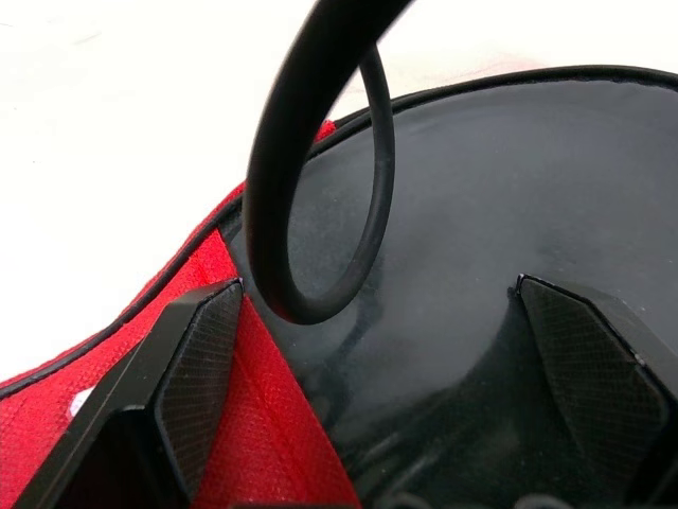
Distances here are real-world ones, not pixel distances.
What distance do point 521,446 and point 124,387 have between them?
7.6cm

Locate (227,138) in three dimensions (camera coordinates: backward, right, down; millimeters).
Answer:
(-163, -41, -45)

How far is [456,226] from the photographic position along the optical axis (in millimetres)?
113

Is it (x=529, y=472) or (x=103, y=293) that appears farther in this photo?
(x=103, y=293)

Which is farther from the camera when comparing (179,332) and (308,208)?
(308,208)

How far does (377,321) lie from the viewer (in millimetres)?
100

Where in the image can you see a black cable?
[307,159]

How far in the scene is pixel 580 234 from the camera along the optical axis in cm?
11.0

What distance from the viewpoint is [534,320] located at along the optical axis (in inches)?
3.66

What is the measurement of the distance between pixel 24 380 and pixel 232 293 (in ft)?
0.177

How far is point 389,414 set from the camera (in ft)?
0.293

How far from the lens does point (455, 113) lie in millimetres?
135

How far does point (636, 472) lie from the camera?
0.062 m

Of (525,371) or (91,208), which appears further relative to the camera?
(91,208)

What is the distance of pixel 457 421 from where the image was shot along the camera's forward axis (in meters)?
0.088

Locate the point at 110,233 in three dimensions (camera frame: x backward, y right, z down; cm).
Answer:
(-13.6, -7.3, -0.7)

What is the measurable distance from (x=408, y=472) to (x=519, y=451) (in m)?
0.023

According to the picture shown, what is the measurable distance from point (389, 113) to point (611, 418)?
75 mm
